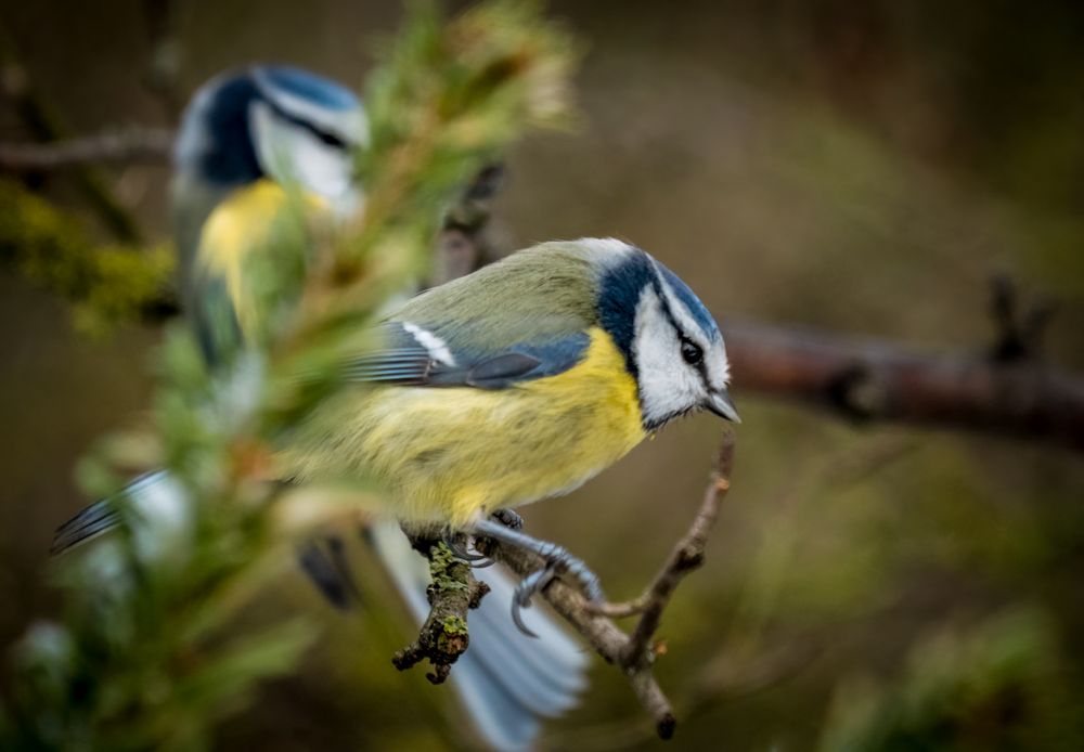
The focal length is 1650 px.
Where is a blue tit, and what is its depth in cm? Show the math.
Position in the image: (519, 383)
Edge pixels: (285, 474), (705, 311)
Apparent span = sqrt((705 - 285)^2 + (474 - 311)^2) = 451 px
Actual span ≈ 5.8 cm
Depth = focal length * actual span / apparent span = 1650 * 5.8 / 451 = 21.2 cm
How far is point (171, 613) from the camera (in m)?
0.13
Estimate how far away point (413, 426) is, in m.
0.21
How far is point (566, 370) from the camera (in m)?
0.21
